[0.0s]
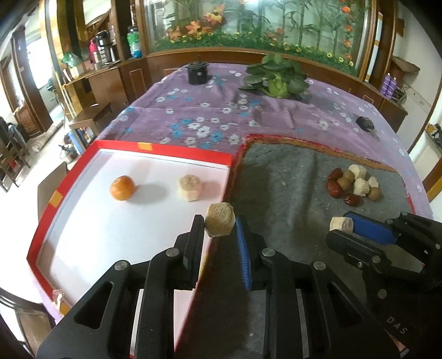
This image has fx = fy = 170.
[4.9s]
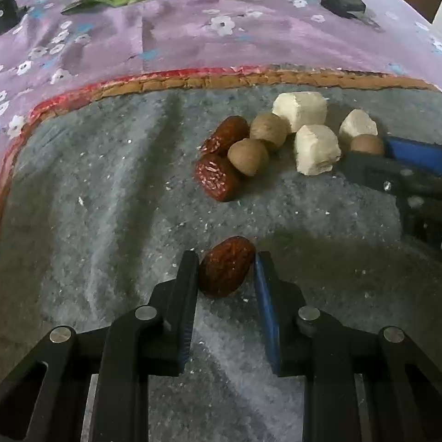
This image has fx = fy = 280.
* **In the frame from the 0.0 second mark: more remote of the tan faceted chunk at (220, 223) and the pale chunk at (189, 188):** pale chunk
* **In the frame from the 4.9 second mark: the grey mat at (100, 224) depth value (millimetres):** 141
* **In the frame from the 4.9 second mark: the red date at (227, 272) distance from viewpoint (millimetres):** 114
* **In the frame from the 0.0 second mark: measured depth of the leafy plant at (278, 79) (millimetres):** 343
